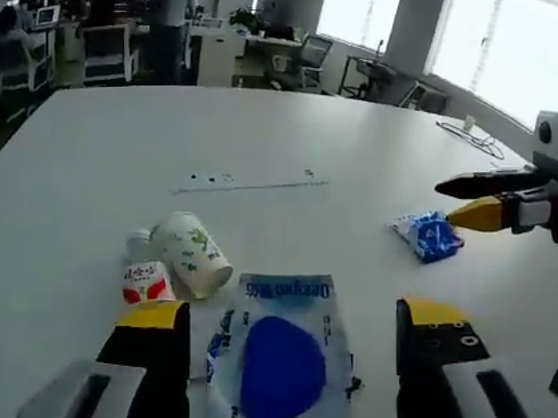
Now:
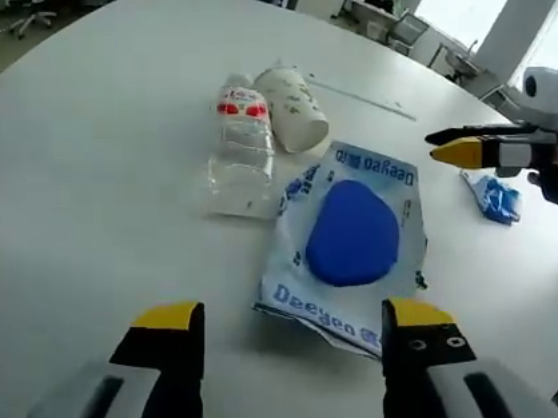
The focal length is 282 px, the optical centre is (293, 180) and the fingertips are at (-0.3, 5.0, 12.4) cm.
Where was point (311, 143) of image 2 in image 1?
[220, 282]
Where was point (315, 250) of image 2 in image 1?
[248, 403]
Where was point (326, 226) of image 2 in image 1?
[253, 375]
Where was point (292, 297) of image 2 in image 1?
out of view
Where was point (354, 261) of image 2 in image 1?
[286, 398]
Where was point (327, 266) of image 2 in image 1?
[262, 412]
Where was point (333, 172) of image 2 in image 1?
[247, 313]
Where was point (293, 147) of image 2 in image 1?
[203, 293]
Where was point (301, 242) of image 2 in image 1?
[234, 397]
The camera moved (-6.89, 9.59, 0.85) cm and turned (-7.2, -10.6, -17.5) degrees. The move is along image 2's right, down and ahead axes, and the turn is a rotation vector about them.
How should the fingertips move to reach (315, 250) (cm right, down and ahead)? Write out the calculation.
In image 1: (248, 403)
Lens distortion: too large to triangulate
Depth by eye: about 19.7 cm
Right of the camera = (x - centre x) * depth / focal length = (315 - 293) * 19.7 / 282 = 1.5 cm
Down from the camera = (y - centre y) * depth / focal length = (250 - 180) * 19.7 / 282 = 4.9 cm
Offset = (right, down, depth) - fingertips = (1.5, 4.9, 19.7) - (-0.3, 5.0, 12.4) = (1.8, -0.1, 7.3) cm
Between the fingers? no
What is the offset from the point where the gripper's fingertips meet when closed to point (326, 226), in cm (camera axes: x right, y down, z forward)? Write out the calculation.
In image 1: (253, 375)
Lens distortion: too large to triangulate
Depth by eye: about 21.5 cm
Right of the camera = (x - centre x) * depth / focal length = (326 - 293) * 21.5 / 282 = 2.5 cm
Down from the camera = (y - centre y) * depth / focal length = (226 - 180) * 21.5 / 282 = 3.5 cm
Offset = (right, down, depth) - fingertips = (2.5, 3.5, 21.5) - (-0.3, 5.0, 12.4) = (2.8, -1.5, 9.1) cm
Between the fingers? no
